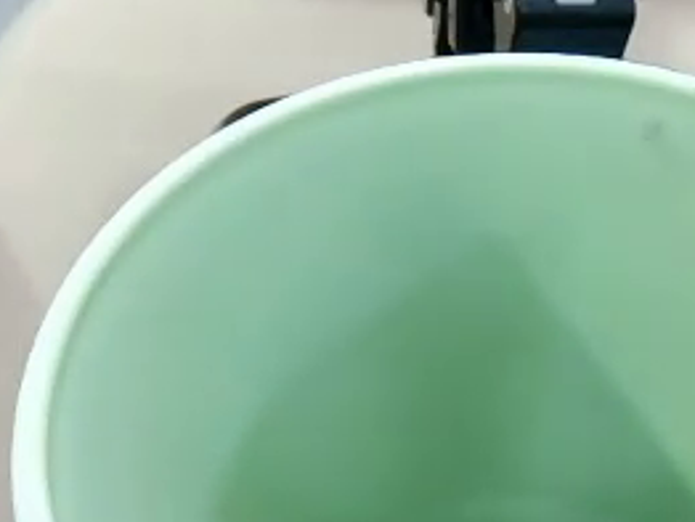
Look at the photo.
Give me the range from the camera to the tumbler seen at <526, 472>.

Approx. 151 mm

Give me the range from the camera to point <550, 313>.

Approx. 135 mm

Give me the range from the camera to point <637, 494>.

Approx. 143 mm

